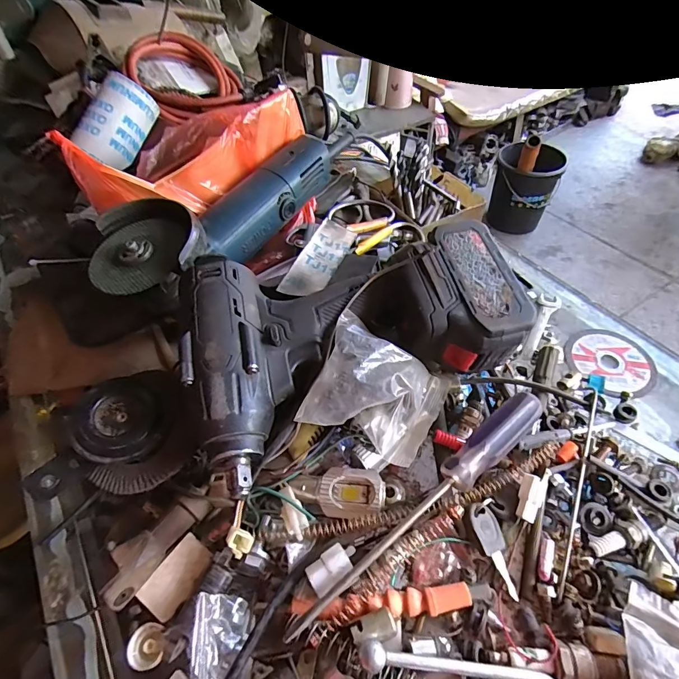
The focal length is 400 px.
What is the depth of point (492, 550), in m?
0.266
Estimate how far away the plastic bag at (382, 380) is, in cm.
30.7
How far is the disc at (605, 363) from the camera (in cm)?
37.4
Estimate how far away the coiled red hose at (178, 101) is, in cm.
65.6
